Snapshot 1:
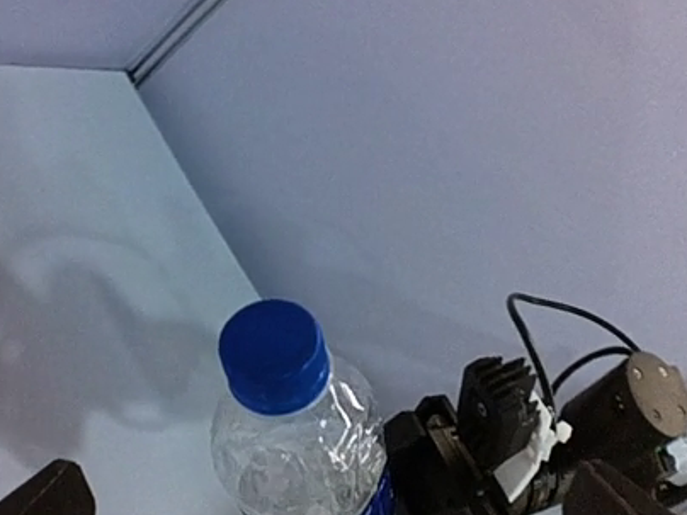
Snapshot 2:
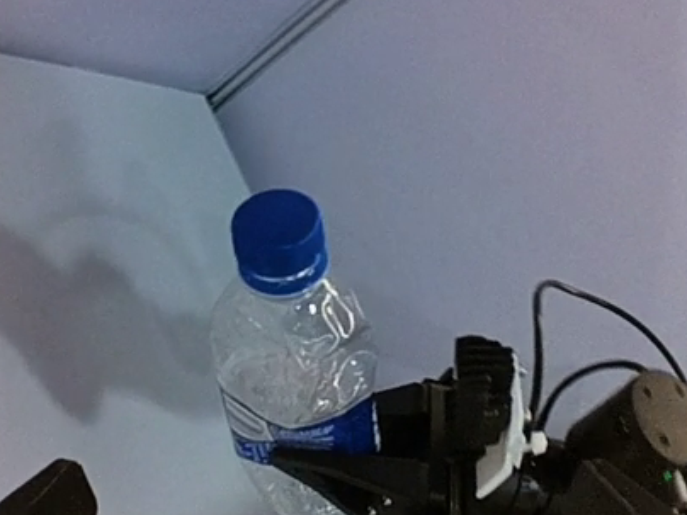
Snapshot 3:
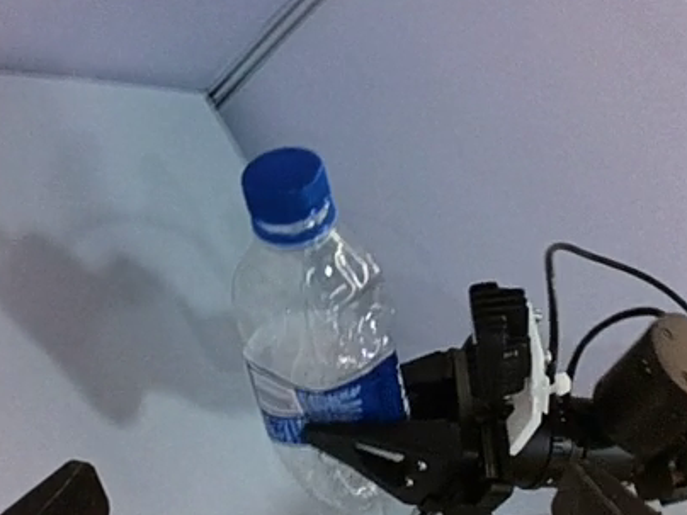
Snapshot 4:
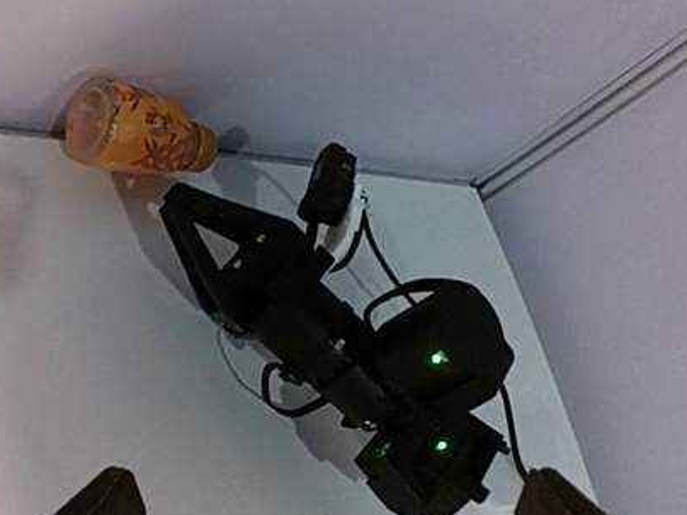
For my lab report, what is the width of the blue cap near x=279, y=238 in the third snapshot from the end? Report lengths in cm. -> The breadth of the blue cap near x=279, y=238 in the third snapshot from the end is about 2.9 cm.
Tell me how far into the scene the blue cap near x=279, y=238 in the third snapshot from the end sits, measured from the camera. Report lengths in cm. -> The blue cap near x=279, y=238 in the third snapshot from the end appears at a camera distance of 18.0 cm.
